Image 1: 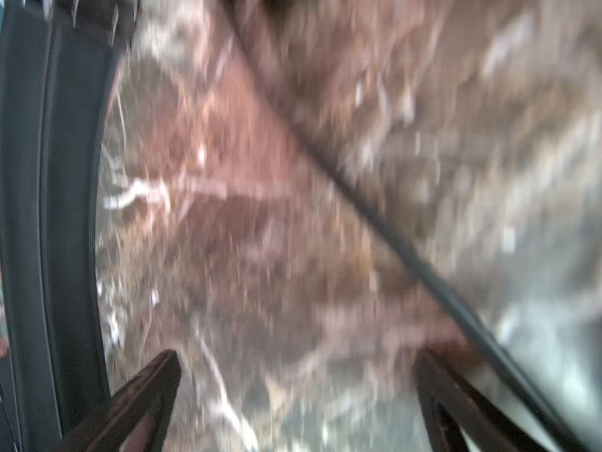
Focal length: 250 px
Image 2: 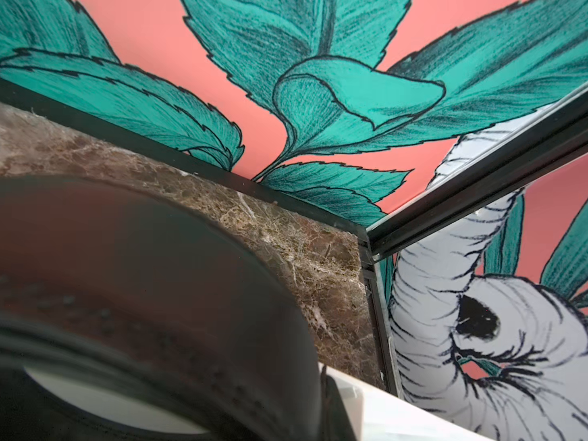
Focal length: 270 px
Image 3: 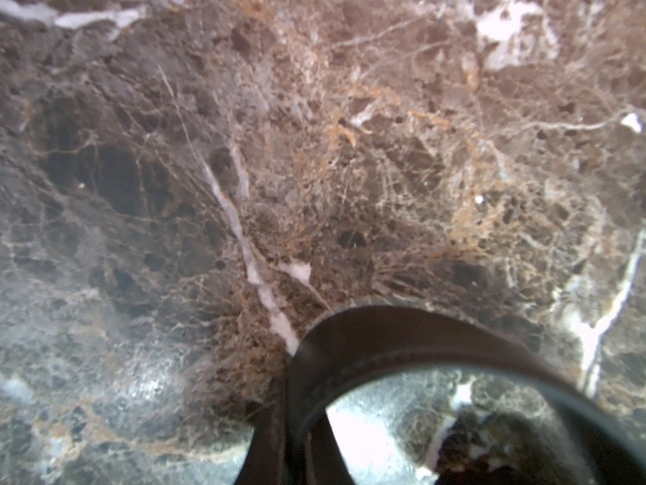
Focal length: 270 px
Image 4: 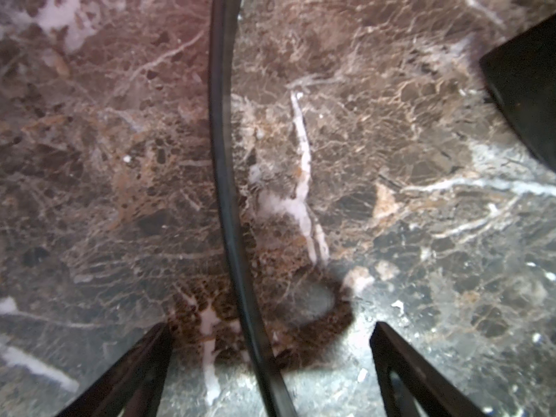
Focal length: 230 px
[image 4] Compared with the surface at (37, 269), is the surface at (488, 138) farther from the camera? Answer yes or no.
Yes
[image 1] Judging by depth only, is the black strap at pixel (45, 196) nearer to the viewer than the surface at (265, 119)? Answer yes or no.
No
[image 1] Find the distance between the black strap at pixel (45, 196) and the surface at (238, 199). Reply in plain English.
Around 0.200 m.
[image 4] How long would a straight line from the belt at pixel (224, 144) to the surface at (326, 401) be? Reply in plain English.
About 0.109 m apart.
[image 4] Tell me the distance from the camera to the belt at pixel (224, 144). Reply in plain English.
Its depth is about 0.091 m.
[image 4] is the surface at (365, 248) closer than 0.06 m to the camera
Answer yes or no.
No
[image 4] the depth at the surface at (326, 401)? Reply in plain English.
The depth is 0.102 m.
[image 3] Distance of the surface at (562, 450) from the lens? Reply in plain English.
The camera is 0.120 m from the surface at (562, 450).
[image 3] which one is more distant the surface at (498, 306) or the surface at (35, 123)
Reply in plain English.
The surface at (498, 306) is more distant.
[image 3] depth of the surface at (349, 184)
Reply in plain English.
The depth is 0.095 m.
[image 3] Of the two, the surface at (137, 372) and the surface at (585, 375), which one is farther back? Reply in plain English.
It's the surface at (585, 375).
